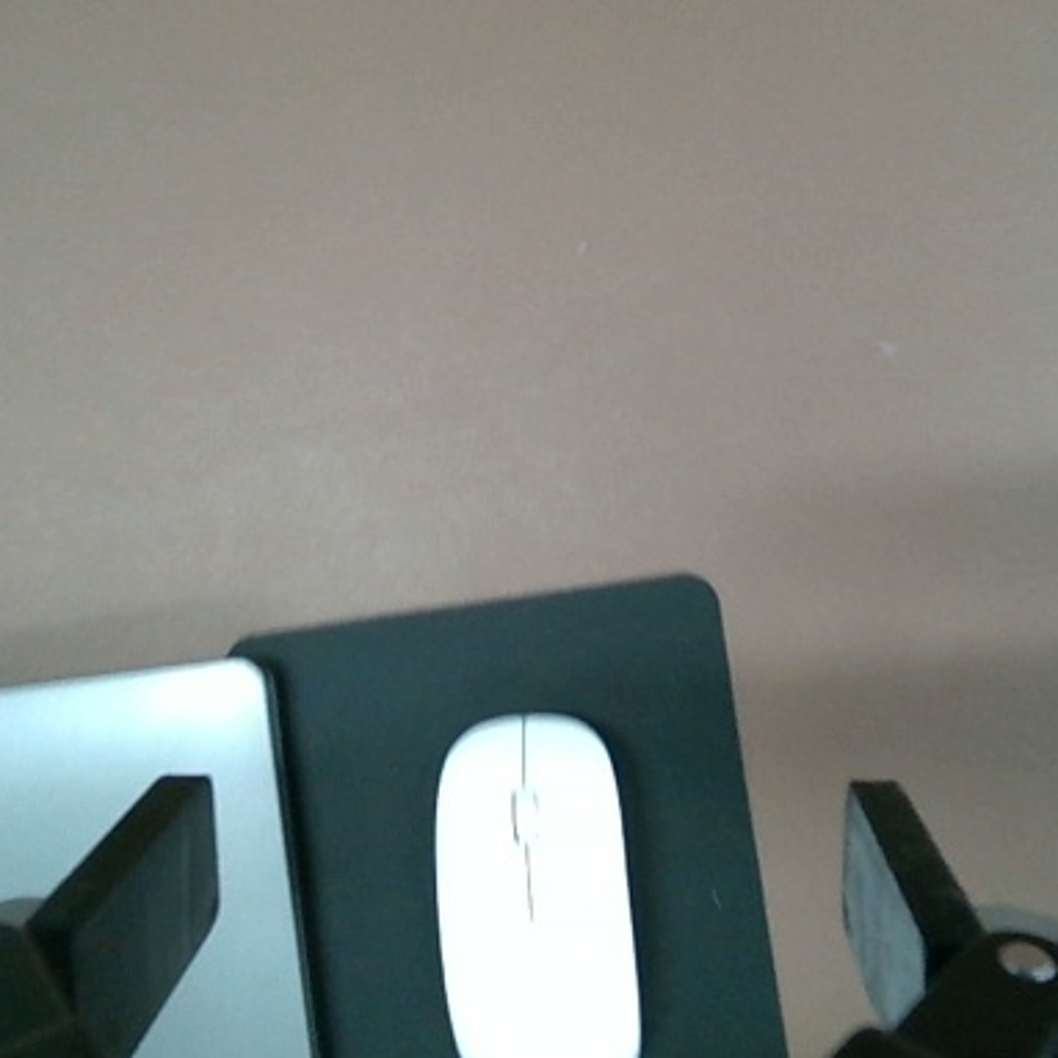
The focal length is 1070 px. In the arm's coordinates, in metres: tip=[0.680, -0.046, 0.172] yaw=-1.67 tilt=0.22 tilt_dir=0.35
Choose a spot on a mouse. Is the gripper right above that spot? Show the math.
Mouse: at (529, 830)
Spot straight below the gripper: (620, 690)
Error right in the picture ~ -0.028 m
Error up in the picture ~ -0.040 m
Picture right, in the arm's axes = (cos(yaw), sin(yaw)) = (cos(-1.67), sin(-1.67)) = (-0.099, -0.995)
Picture up, in the arm's axes = (-sin(yaw), cos(yaw)) = (0.995, -0.099)
Move = error right * picture right + error up * picture up = -0.028 * (-0.099, -0.995) + (-0.040) * (0.995, -0.099) = (-0.037, 0.032) m
Goal = tip + move = (0.680, -0.046) + (-0.037, 0.032) = (0.643, -0.014) m
Distance to move = sqrt((-0.037)**2 + 0.032**2) = 0.049 m
Lined up (within 0.02 m)? 0.049 >= 0.02, so no
